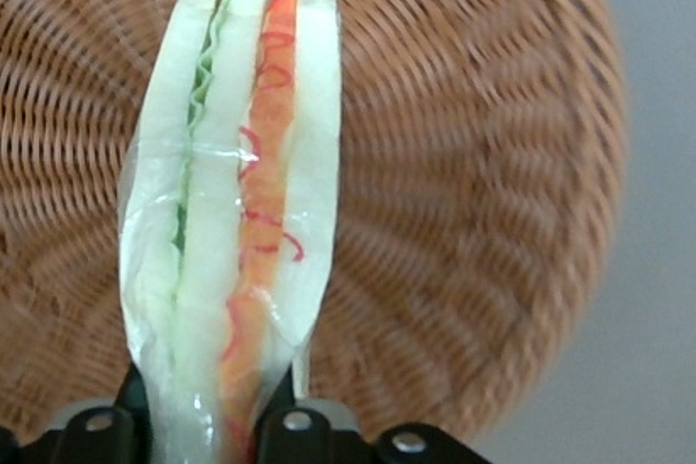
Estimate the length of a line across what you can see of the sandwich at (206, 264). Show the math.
Physical size: about 4.7 cm
Edge pixels: (119, 262), (330, 268)
Size in the image = sqrt((330 - 119)^2 + (268 - 262)^2) = 211 px
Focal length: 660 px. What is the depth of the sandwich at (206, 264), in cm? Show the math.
Depth = focal length * physical size / size in the image = 660 * 4.7 / 211 = 14.7 cm
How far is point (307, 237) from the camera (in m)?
0.15
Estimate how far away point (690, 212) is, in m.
0.28
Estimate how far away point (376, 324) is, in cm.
28.9
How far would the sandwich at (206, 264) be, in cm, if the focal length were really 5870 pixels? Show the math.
Depth = focal length * physical size / size in the image = 5870 * 4.7 / 211 = 130.8 cm
